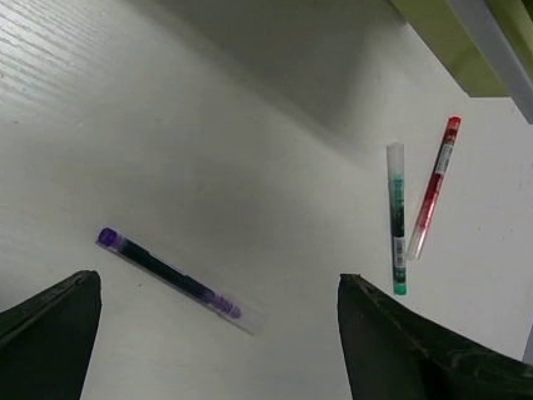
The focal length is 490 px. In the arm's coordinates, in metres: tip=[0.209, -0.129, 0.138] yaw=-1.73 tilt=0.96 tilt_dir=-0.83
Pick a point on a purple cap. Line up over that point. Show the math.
Purple cap: at (108, 238)
Where the gripper would land: (53, 226)
Offset right in the picture ≈ 0.027 m
Offset up in the picture ≈ -0.009 m
Picture right, in the arm's axes = (cos(yaw), sin(yaw)) = (cos(-1.73), sin(-1.73)) = (-0.159, -0.987)
Picture up, in the arm's axes = (-sin(yaw), cos(yaw)) = (0.987, -0.159)
Move = offset right × picture right + offset up × picture up = 0.027 × (-0.159, -0.987) + (-0.009) × (0.987, -0.159) = (-0.013, -0.025) m
Target = tip + move = (0.209, -0.129) + (-0.013, -0.025) = (0.196, -0.154) m
Length of the move = √((-0.013)² + (-0.025)²) = 0.028 m
Lined up already (within 0.02 m)? 0.028 ≥ 0.02, so no
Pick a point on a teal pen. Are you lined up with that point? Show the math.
Teal pen: at (395, 218)
Where the gripper would land: (53, 226)
Offset right in the picture ≈ 0.294 m
Offset up in the picture ≈ -0.027 m
Picture right, in the arm's axes = (cos(yaw), sin(yaw)) = (cos(-1.73), sin(-1.73)) = (-0.159, -0.987)
Picture up, in the arm's axes = (-sin(yaw), cos(yaw)) = (0.987, -0.159)
Move = offset right × picture right + offset up × picture up = 0.294 × (-0.159, -0.987) + (-0.027) × (0.987, -0.159) = (-0.073, -0.286) m
Target = tip + move = (0.209, -0.129) + (-0.073, -0.286) = (0.136, -0.415) m
Length of the move = √((-0.073)² + (-0.286)²) = 0.295 m
Lined up (within 0.02 m)? 0.295 ≥ 0.02, so no
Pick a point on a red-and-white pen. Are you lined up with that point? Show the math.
Red-and-white pen: at (434, 186)
Where the gripper would land: (53, 226)
Offset right in the picture ≈ 0.355 m
Offset up in the picture ≈ -0.004 m
Picture right, in the arm's axes = (cos(yaw), sin(yaw)) = (cos(-1.73), sin(-1.73)) = (-0.159, -0.987)
Picture up, in the arm's axes = (-sin(yaw), cos(yaw)) = (0.987, -0.159)
Move = offset right × picture right + offset up × picture up = 0.355 × (-0.159, -0.987) + (-0.004) × (0.987, -0.159) = (-0.060, -0.350) m
Target = tip + move = (0.209, -0.129) + (-0.060, -0.350) = (0.149, -0.479) m
Length of the move = √((-0.060)² + (-0.350)²) = 0.355 m
Lined up (within 0.02 m)? 0.355 ≥ 0.02, so no
